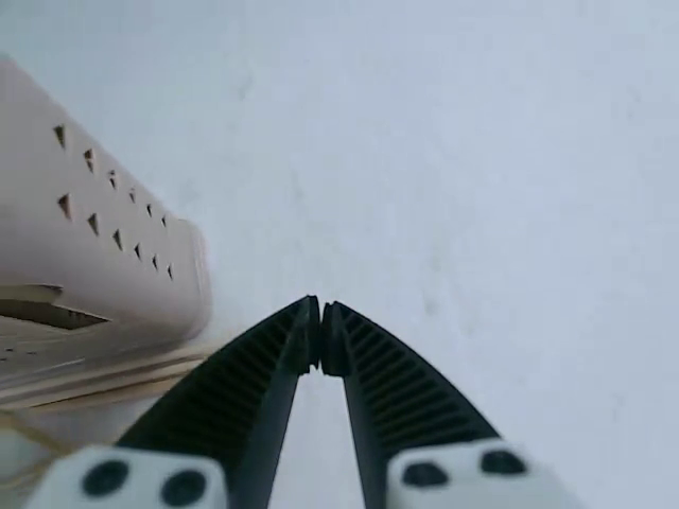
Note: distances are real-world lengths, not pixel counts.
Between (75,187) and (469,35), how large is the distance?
0.261 m

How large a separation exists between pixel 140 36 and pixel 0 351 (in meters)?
0.235

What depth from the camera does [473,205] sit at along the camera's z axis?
283mm

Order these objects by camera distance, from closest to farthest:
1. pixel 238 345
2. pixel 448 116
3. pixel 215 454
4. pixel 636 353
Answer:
pixel 215 454
pixel 238 345
pixel 636 353
pixel 448 116

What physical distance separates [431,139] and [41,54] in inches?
11.26

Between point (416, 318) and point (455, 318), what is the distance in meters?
0.021

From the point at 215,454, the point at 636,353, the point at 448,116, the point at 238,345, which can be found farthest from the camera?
the point at 448,116

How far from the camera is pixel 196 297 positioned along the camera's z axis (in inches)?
10.51

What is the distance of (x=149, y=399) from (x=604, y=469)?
23.8 centimetres

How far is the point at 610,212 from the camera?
275 mm

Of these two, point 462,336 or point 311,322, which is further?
point 462,336

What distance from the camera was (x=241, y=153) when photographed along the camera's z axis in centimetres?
30.6

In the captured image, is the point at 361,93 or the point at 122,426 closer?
the point at 122,426

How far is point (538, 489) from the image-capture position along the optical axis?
0.072m

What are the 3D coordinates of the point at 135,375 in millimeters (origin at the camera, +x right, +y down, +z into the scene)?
(-119, 67, 266)

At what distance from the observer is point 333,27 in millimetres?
328

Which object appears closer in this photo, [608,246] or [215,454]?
[215,454]

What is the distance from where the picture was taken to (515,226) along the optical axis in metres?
0.277

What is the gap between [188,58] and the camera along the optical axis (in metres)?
0.331

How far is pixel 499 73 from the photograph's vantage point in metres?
0.307

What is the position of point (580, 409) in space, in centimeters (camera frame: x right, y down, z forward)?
(11.8, 7.9, 24.6)

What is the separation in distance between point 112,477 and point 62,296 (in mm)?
115

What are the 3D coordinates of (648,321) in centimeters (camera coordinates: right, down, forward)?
(15.9, 3.6, 25.6)
